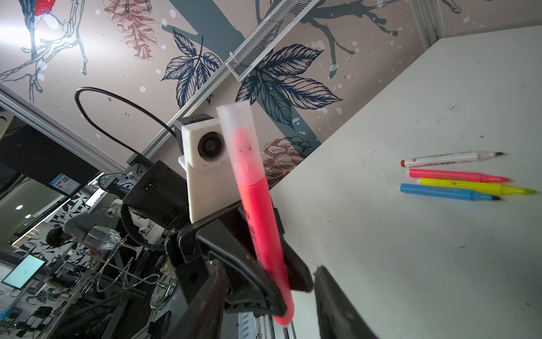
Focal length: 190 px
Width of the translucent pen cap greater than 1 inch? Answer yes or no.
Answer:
no
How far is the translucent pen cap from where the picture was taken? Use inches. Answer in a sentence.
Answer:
As far as I can tell, the translucent pen cap is 3.3 inches from the camera.
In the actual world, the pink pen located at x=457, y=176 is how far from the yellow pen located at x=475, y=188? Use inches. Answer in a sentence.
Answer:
The 3D distance between the pink pen located at x=457, y=176 and the yellow pen located at x=475, y=188 comes to 1.1 inches.
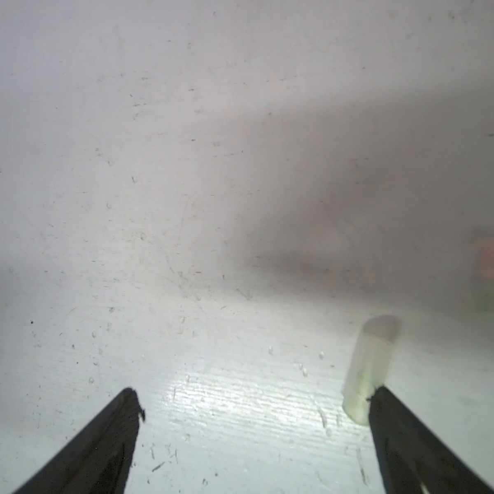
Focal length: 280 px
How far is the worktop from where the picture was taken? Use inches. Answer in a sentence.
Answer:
As far as I can tell, the worktop is 6.0 inches from the camera.
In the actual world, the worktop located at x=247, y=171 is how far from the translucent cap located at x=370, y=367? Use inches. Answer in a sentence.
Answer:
The 3D distance between the worktop and the translucent cap comes to 4.5 inches.
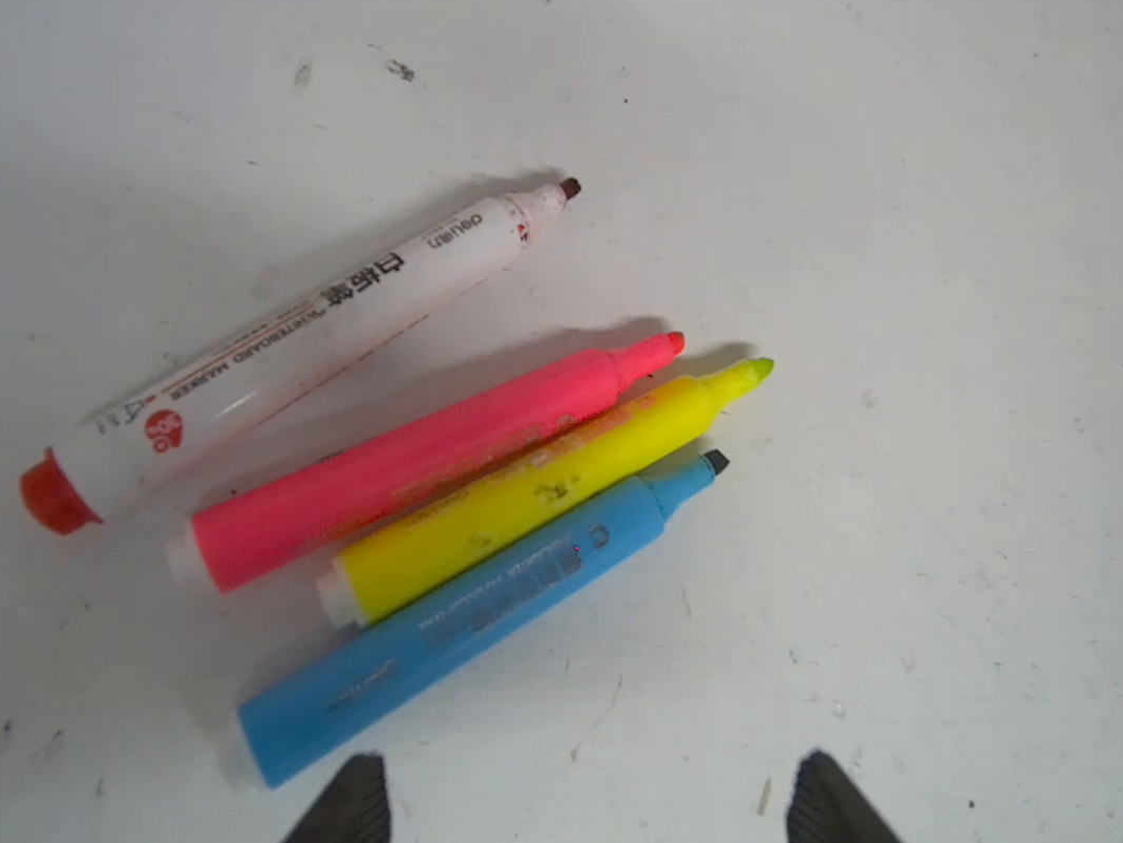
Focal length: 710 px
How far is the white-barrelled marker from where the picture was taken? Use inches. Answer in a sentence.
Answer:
As far as I can tell, the white-barrelled marker is 5.6 inches from the camera.
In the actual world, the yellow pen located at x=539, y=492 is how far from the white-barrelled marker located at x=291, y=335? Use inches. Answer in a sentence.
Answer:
The 3D distance between the yellow pen located at x=539, y=492 and the white-barrelled marker comes to 2.4 inches.
